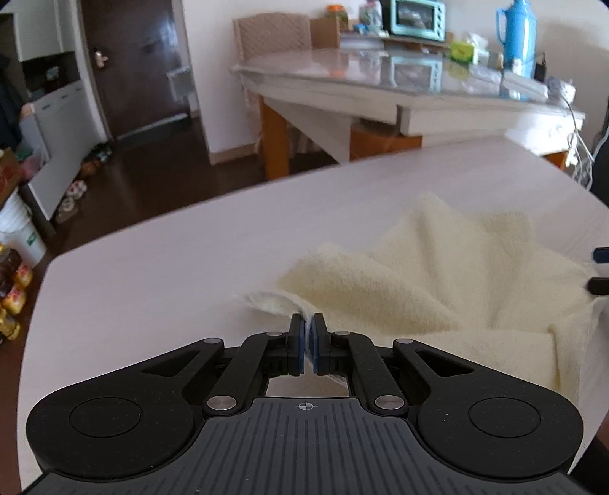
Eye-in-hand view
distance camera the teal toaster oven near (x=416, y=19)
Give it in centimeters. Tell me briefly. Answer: I'd estimate 125.8 centimeters.
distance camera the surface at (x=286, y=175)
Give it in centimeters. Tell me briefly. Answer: I'd estimate 108.3 centimeters.
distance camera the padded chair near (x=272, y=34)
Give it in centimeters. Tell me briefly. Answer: I'd estimate 121.8 centimeters.
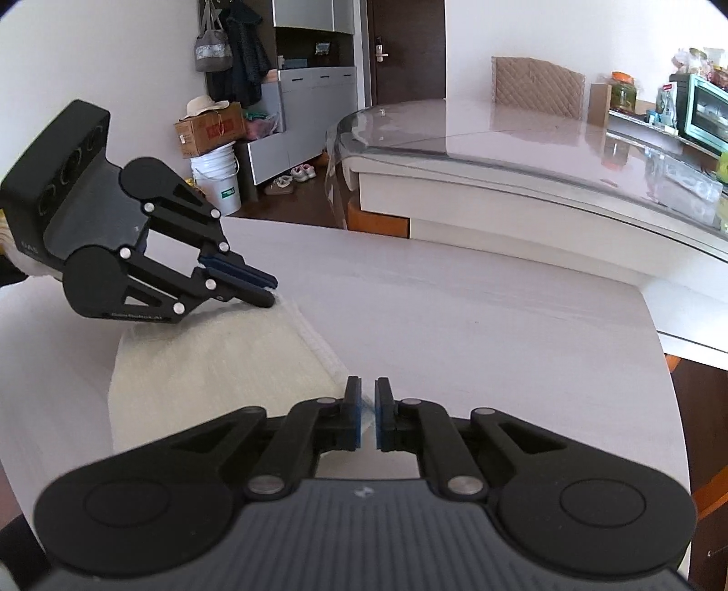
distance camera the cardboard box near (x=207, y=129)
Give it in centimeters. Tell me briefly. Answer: I'd estimate 169.4 centimeters.
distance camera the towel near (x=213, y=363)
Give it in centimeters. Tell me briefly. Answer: I'd estimate 19.6 centimeters.
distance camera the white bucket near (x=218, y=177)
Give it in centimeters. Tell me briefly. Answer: I'd estimate 191.1 centimeters.
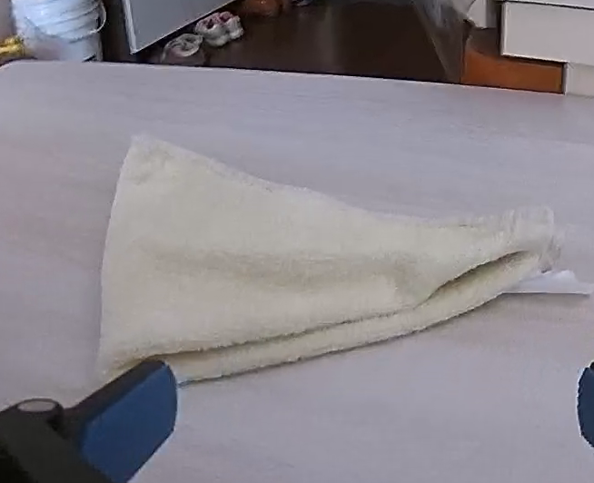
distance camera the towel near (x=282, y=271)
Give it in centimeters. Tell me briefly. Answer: I'd estimate 28.6 centimeters.
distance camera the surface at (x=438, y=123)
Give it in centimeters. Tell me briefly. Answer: I'd estimate 43.3 centimeters.
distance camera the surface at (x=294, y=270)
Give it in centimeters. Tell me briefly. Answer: I'd estimate 28.7 centimeters.
